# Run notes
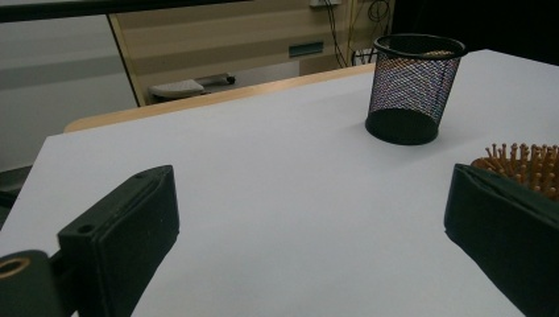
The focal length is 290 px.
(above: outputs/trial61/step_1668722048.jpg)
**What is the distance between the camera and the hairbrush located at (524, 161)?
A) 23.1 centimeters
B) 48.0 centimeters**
A) 23.1 centimeters

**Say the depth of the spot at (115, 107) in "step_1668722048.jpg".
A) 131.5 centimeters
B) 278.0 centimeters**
A) 131.5 centimeters

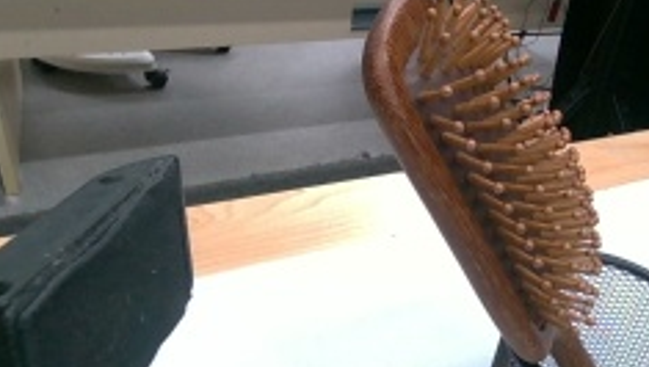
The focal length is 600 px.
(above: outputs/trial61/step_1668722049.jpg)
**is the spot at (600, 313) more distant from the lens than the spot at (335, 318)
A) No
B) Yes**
A) No

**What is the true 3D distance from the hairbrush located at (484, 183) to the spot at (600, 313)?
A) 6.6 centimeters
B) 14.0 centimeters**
B) 14.0 centimeters

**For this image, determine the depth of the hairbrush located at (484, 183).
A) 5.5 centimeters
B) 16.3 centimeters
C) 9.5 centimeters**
B) 16.3 centimeters

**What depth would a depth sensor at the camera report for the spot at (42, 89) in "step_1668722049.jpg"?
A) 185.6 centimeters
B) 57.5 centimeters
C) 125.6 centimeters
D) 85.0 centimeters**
A) 185.6 centimeters

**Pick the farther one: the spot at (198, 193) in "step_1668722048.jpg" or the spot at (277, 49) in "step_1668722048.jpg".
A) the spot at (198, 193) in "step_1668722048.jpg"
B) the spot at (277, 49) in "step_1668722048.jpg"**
B) the spot at (277, 49) in "step_1668722048.jpg"

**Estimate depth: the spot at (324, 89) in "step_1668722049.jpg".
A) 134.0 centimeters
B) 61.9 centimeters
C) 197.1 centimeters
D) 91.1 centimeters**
C) 197.1 centimeters

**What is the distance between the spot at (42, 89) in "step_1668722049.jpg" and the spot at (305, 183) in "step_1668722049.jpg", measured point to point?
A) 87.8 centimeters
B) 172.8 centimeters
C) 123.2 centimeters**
A) 87.8 centimeters

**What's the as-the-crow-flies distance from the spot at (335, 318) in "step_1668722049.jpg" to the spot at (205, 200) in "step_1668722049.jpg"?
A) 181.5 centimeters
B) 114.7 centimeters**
B) 114.7 centimeters

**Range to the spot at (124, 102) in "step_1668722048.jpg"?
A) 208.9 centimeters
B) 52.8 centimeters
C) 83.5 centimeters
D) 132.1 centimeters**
D) 132.1 centimeters

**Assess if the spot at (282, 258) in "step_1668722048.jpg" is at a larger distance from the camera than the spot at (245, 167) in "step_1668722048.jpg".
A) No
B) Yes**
A) No

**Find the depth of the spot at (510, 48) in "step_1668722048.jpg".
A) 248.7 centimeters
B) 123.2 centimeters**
B) 123.2 centimeters

